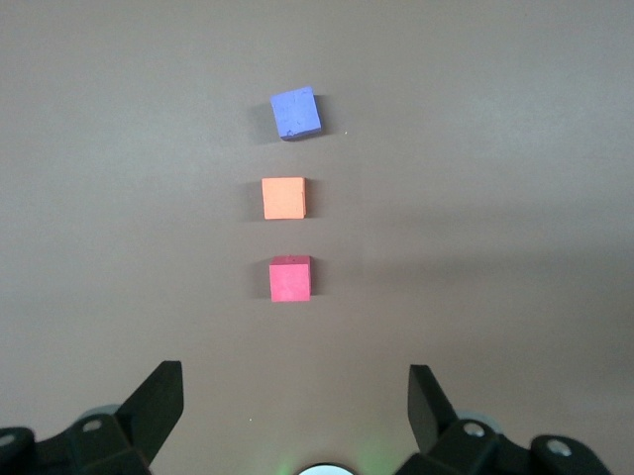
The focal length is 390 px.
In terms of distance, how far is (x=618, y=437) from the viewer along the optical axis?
0.698m

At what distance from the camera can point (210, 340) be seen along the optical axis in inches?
26.38

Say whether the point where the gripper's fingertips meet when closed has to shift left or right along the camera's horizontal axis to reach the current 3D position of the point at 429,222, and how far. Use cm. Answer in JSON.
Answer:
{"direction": "right", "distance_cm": 19.0}

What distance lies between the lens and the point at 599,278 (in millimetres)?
646

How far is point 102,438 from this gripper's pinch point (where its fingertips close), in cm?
8.0

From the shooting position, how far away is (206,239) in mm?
639

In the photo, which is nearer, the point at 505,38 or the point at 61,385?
the point at 505,38

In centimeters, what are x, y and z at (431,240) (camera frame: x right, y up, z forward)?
(18.5, 0.1, 63.7)

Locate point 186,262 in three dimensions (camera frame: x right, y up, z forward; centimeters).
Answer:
(-22.5, -3.5, 64.6)

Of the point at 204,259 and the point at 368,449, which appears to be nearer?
the point at 204,259

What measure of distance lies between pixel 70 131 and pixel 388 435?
2.472 feet

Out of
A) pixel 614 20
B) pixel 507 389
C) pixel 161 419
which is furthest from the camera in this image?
pixel 507 389

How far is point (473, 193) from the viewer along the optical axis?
0.622 m

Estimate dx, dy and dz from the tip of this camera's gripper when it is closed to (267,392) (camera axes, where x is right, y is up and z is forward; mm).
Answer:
(-83, -208, 522)

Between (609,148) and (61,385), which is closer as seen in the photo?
(609,148)

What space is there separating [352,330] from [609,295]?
445 mm

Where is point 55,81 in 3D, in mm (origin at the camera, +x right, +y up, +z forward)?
(-413, 250, 595)

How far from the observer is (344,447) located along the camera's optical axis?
0.706 meters

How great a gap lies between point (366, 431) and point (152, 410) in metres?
0.661

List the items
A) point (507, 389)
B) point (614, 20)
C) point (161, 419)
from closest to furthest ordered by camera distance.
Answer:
1. point (161, 419)
2. point (614, 20)
3. point (507, 389)

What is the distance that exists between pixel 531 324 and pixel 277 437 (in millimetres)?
497

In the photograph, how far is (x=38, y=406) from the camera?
27.26 inches

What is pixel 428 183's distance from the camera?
0.620m

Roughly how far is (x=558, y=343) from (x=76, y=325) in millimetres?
843

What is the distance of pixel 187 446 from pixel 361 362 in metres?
0.361

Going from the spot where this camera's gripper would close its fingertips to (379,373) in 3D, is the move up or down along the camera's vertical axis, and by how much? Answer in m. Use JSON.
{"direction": "down", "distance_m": 0.171}

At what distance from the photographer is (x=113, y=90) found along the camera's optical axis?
597 millimetres
